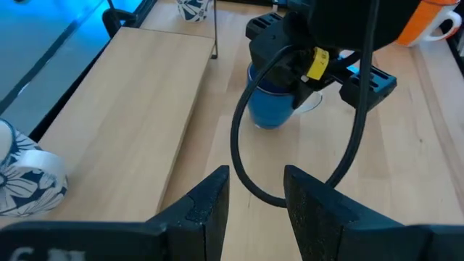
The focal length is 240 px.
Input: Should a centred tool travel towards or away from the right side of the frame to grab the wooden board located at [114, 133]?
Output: away from
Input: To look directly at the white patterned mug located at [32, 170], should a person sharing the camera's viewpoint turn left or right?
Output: left
